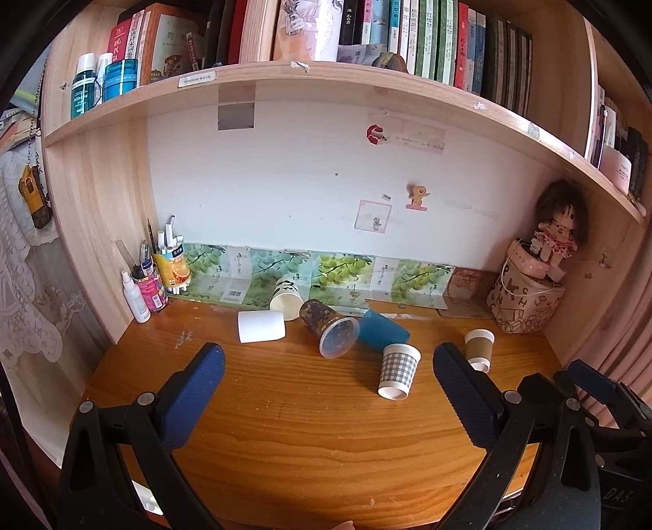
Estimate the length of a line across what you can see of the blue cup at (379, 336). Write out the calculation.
Physical span ≈ 6.4 cm
Edges: (374, 347), (389, 319)
Span in pixels = √((389 − 374)² + (347 − 319)²) = 32 px
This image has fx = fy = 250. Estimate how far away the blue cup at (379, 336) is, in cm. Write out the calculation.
Distance = focal length × physical span ÷ span in pixels = 250 × 6.4 ÷ 32 = 50.0 cm
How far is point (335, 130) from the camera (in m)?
0.434
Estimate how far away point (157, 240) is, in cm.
48.6
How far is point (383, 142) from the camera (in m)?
0.443
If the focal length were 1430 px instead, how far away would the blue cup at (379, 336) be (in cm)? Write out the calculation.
Distance = focal length × physical span ÷ span in pixels = 1430 × 6.4 ÷ 32 = 286.0 cm
